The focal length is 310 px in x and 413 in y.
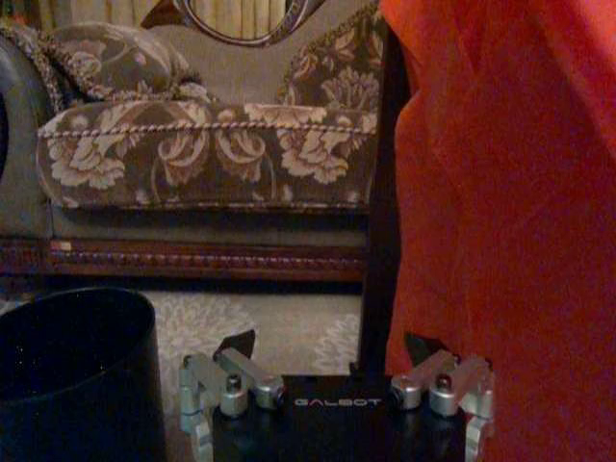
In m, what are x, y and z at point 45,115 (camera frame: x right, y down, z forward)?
(-0.754, -0.261, 0.879)

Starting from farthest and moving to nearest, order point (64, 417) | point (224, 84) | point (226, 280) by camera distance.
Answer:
point (224, 84) → point (226, 280) → point (64, 417)

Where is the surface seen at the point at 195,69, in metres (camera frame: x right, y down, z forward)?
(-0.589, -0.645, 1.588)

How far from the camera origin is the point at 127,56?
3.123 feet

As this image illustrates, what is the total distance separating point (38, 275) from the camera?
97.2cm

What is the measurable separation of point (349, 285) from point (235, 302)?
420mm

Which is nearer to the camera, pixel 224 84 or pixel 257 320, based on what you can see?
pixel 257 320

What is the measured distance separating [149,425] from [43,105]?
83.8 centimetres

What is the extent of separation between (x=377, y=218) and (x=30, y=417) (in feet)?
1.77

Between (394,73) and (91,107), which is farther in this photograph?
(91,107)

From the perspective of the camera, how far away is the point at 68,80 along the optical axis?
3.003ft

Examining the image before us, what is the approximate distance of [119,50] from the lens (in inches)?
37.17

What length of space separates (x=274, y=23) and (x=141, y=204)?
1644 mm

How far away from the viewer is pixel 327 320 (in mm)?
994

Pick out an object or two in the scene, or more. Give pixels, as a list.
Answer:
- bin [76,375]
- hanging bag [500,242]

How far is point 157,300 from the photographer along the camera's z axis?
1016 millimetres

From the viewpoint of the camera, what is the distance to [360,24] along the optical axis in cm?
144.9

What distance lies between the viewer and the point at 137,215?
3.082 ft
